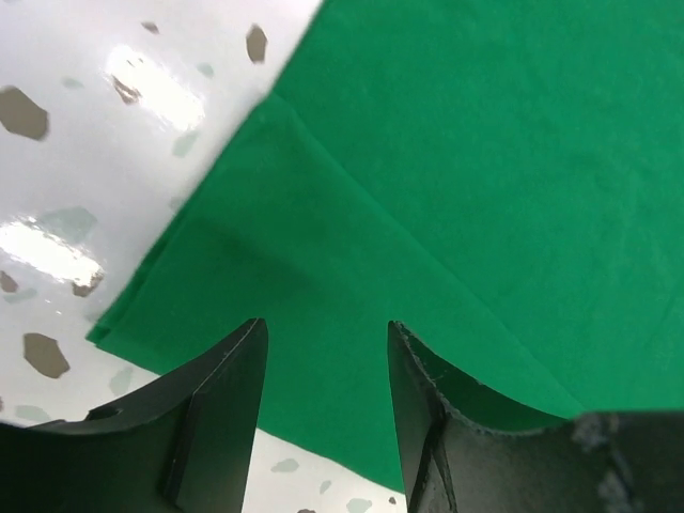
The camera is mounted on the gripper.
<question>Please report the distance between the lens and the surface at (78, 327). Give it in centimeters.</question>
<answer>16.6 centimeters</answer>
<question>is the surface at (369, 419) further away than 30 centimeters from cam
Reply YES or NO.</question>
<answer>NO</answer>
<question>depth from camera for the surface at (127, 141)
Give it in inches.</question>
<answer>6.3 inches</answer>
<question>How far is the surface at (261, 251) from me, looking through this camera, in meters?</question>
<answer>0.182 meters</answer>
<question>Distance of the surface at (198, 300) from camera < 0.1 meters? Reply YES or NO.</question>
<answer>NO</answer>
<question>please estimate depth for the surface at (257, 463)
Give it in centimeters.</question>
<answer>20.7 centimeters</answer>
